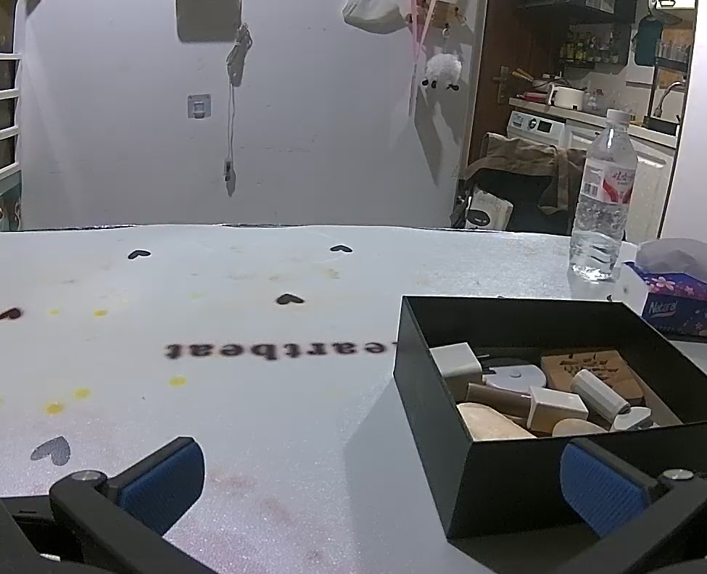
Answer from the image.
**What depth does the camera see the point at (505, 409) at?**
0.34 m

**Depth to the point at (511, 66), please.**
3.22 m

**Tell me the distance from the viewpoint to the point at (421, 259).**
0.67 m

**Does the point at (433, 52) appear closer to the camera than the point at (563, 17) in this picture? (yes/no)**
Yes

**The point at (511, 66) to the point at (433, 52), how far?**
2.35 m

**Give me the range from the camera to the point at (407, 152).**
1.31 m

